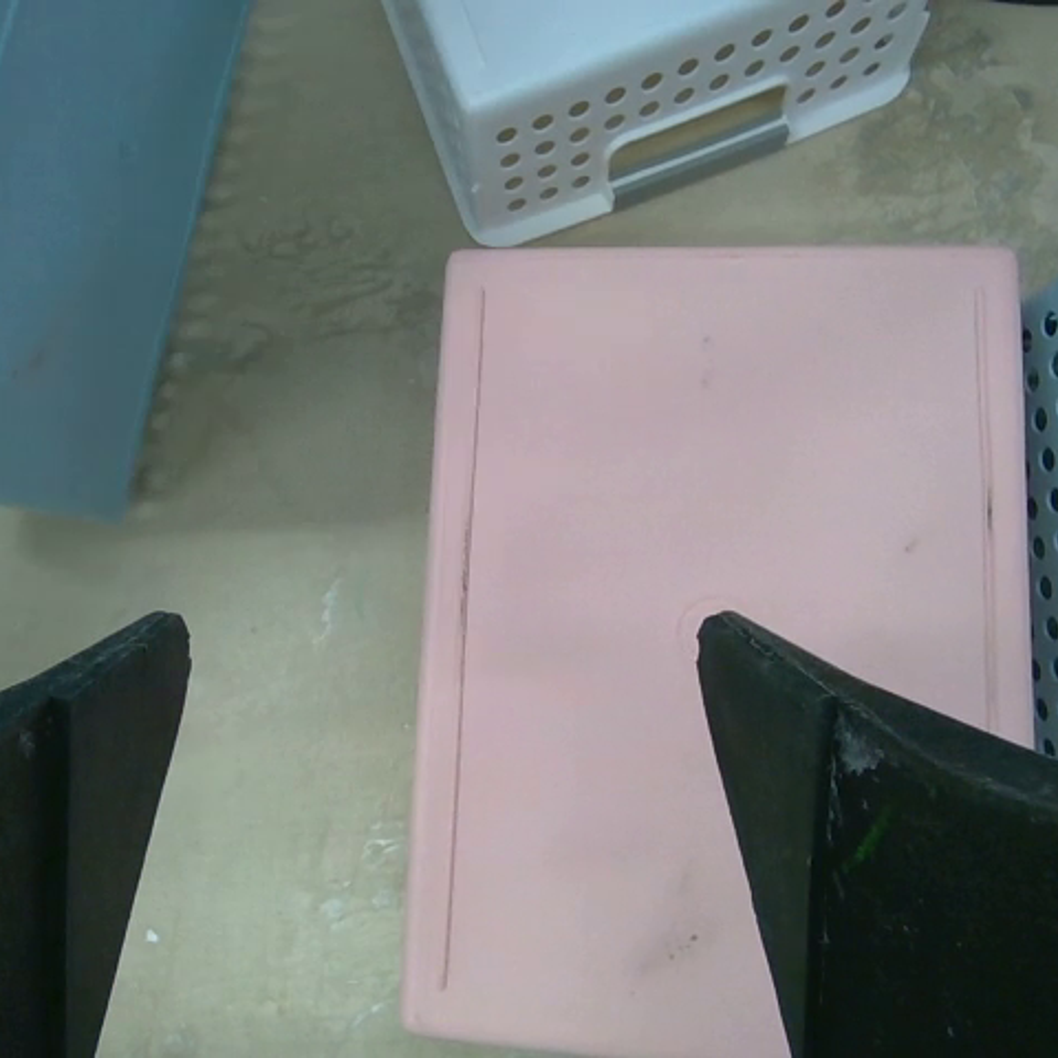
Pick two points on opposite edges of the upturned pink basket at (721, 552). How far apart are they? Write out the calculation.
Physical span ≈ 18.8 cm
Opposite edges: (425, 634), (1030, 662)
Apparent span = √((1030 - 425)² + (662 - 634)²) = 606 px
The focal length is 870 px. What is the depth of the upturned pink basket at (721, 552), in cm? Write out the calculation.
Depth = focal length · physical span / apparent span = 870 · 18.8 / 606 = 27.0 cm
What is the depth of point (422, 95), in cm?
39.6
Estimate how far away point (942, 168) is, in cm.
37.0
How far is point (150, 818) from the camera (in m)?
0.133
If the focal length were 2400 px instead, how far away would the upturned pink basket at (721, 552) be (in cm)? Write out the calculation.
Depth = focal length · physical span / apparent span = 2400 · 18.8 / 606 = 74.5 cm
